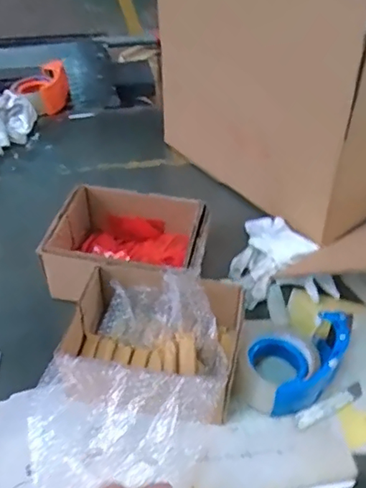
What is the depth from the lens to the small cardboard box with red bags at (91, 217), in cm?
75.2
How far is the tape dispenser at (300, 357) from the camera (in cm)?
64.6
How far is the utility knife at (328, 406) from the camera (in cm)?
63.4
